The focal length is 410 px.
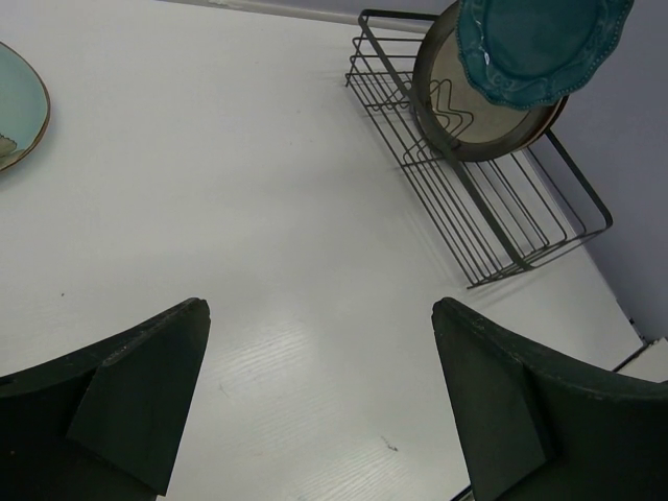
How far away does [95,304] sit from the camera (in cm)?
34.8

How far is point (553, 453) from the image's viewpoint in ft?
0.222

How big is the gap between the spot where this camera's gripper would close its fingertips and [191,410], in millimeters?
256

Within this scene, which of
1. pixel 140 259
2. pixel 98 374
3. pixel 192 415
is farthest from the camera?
pixel 140 259

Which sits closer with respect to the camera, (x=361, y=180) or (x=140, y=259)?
(x=140, y=259)

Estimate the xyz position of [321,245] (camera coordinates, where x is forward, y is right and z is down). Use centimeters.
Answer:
(47.8, -1.8, -1.3)

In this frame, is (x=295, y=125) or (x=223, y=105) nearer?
(x=223, y=105)

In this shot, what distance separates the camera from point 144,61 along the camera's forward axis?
483mm

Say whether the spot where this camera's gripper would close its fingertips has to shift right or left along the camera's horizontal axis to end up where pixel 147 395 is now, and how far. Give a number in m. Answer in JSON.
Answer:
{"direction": "left", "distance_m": 0.041}

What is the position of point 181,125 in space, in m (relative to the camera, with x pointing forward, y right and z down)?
(0.466, -0.179, -0.150)

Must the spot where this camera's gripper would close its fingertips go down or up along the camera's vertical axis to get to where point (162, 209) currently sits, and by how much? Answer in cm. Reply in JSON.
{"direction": "up", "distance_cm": 6.4}

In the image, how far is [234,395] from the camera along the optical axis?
36.6 cm

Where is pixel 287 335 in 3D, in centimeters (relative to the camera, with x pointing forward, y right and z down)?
(41.2, -5.0, 8.0)

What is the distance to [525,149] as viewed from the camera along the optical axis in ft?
2.562

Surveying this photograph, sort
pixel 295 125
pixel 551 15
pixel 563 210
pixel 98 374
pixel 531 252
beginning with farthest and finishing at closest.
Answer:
1. pixel 563 210
2. pixel 531 252
3. pixel 295 125
4. pixel 551 15
5. pixel 98 374

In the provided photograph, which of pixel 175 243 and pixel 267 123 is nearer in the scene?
pixel 175 243

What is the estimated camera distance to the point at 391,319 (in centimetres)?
47.6

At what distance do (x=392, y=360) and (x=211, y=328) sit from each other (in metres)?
0.199

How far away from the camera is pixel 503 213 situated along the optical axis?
65.8 cm

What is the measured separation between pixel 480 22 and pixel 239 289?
0.434m

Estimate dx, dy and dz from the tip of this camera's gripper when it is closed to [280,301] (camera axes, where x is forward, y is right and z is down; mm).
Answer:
(276, -53, 30)

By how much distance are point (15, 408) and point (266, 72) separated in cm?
58.0

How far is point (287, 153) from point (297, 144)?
0.025 metres

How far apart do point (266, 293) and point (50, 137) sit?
260 millimetres

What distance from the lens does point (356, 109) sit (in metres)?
0.614

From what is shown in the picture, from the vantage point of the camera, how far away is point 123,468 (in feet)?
0.294

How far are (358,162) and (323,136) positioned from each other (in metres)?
0.060
